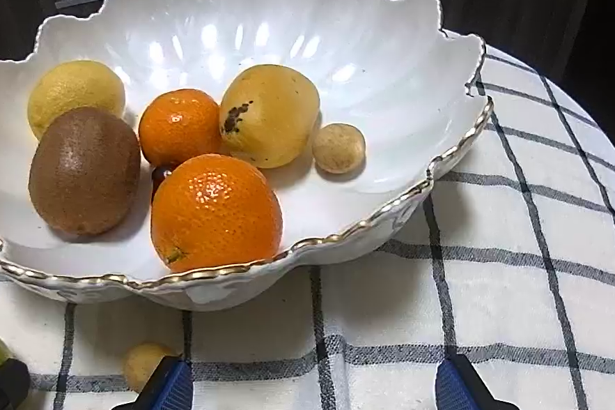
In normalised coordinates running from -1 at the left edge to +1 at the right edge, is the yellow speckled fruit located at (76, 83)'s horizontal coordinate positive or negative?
negative
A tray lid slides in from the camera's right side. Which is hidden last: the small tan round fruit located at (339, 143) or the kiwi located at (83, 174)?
the kiwi
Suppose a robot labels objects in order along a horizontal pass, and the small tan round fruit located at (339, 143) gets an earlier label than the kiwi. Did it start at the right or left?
right
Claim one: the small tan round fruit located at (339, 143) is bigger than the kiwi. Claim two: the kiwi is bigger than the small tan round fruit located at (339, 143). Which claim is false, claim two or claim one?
claim one
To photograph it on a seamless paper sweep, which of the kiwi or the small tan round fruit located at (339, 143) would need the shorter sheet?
the small tan round fruit
